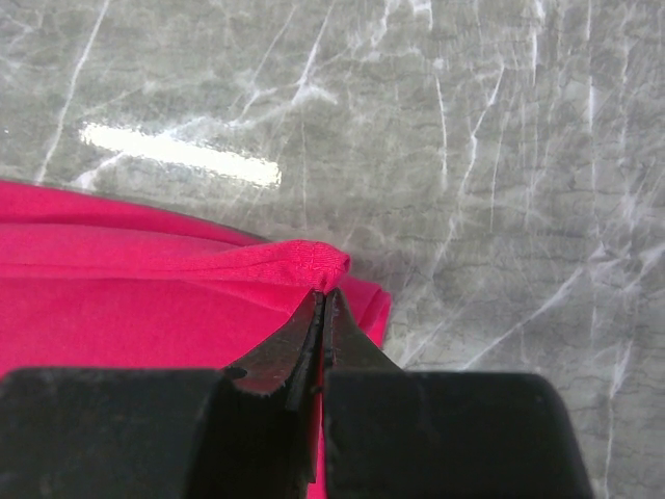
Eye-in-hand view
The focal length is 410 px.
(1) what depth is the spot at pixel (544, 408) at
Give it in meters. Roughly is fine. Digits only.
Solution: 0.03
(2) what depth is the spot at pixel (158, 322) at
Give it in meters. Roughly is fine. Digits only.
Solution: 0.24
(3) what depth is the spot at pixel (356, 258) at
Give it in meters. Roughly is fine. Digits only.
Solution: 0.22
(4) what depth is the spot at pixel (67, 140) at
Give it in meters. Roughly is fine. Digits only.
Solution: 0.23
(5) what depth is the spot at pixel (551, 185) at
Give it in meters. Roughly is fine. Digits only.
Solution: 0.21
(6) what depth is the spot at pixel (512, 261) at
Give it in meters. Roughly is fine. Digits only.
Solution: 0.21
